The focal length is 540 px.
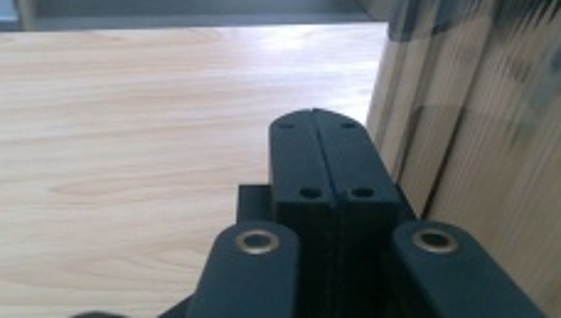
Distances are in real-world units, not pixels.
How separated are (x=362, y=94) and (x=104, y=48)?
208 mm

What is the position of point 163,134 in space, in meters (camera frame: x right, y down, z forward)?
(-0.077, -0.016, 0.350)

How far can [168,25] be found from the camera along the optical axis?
1.595 meters

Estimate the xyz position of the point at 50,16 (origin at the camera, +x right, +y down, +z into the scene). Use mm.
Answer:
(-687, -426, 1539)

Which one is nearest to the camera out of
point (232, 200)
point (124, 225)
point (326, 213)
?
point (326, 213)

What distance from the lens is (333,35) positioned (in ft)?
1.605

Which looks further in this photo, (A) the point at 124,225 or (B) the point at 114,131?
(B) the point at 114,131

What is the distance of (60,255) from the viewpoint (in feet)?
0.878

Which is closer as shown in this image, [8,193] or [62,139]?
[8,193]

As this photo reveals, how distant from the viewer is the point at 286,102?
0.398 metres

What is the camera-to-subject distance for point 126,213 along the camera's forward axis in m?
0.295

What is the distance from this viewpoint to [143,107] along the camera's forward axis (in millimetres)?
368

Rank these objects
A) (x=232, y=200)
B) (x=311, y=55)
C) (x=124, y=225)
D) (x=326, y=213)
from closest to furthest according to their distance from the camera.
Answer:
(x=326, y=213)
(x=124, y=225)
(x=232, y=200)
(x=311, y=55)

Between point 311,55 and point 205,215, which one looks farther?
point 311,55

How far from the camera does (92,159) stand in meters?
0.323

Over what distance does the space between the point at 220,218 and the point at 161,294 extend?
2.27 inches

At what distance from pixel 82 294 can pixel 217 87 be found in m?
0.193

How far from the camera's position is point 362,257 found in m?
0.082

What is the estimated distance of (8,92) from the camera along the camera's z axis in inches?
14.10

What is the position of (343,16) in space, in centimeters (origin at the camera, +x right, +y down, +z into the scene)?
(21.3, -48.9, 181.4)

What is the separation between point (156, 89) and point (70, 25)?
1292 millimetres

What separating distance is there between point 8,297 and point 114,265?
50 mm

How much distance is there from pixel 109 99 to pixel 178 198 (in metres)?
0.107
